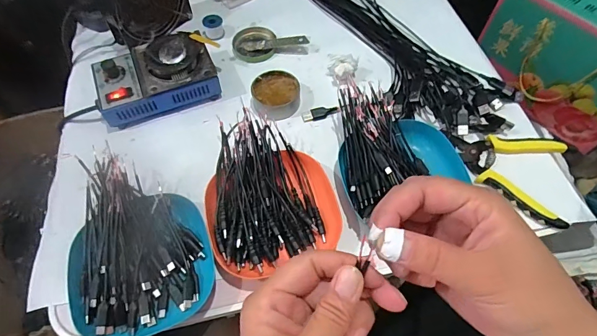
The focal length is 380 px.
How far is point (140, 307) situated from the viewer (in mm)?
365

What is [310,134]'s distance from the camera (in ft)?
1.61

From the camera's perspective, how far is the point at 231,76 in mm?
543

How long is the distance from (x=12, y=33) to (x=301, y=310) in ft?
2.45

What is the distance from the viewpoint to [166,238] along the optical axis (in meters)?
0.40

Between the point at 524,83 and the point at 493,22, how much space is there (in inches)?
5.74

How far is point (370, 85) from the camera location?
471 millimetres

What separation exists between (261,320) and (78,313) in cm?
24.5

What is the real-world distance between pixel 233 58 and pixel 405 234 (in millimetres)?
431

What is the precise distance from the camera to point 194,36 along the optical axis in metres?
0.51

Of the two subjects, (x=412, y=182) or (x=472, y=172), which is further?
(x=472, y=172)

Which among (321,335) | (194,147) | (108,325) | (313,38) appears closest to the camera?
(321,335)

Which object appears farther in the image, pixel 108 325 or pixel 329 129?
pixel 329 129

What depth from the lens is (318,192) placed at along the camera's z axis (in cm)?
43.3

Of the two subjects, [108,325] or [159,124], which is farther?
[159,124]

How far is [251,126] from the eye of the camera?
436 millimetres

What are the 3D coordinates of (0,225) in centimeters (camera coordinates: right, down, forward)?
(-61.1, 11.9, 77.6)

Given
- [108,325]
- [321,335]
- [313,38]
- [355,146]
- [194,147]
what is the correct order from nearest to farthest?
[321,335]
[108,325]
[355,146]
[194,147]
[313,38]

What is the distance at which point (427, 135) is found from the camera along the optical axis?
46.2 centimetres

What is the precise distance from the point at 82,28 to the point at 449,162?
580 millimetres

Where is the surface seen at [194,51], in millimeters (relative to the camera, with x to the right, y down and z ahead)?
(-133, -149, 486)

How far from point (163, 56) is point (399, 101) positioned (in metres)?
0.31

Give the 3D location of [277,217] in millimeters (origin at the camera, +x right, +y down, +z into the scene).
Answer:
(-23, 54, 409)
